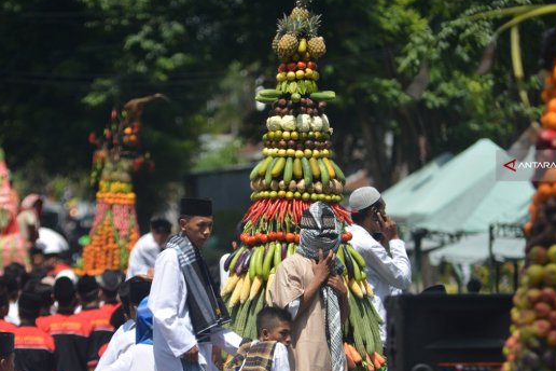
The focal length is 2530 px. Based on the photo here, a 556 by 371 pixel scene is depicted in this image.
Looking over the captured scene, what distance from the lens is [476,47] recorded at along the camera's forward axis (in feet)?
88.3

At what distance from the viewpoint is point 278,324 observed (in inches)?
599

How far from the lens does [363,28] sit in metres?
48.8

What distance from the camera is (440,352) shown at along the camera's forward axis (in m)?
11.7

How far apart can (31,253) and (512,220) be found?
6.32 meters

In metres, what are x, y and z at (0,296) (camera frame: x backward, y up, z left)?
(-19.99, -0.87, 2.19)

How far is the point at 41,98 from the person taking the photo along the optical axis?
6157 cm

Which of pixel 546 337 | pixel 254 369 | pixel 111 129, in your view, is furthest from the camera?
pixel 111 129

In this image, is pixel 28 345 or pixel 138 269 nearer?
pixel 28 345

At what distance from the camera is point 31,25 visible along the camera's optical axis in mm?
59991

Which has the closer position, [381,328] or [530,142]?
[530,142]

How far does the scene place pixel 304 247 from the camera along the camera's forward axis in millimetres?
16926

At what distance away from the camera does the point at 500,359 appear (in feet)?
38.6

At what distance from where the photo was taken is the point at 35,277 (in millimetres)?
25409

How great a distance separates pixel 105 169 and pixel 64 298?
10546 mm

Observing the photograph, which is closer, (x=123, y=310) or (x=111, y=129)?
(x=123, y=310)

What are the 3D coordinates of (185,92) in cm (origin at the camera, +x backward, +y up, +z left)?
(-6101, 225, 222)

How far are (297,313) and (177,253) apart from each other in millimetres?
888

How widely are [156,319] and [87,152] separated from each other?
47.3 metres

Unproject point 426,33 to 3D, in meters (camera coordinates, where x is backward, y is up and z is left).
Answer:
(-30.21, 1.81, -1.77)

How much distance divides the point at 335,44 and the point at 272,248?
1277 inches

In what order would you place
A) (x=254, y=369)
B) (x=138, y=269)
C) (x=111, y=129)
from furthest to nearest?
1. (x=111, y=129)
2. (x=138, y=269)
3. (x=254, y=369)

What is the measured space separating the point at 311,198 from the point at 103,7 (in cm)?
3369
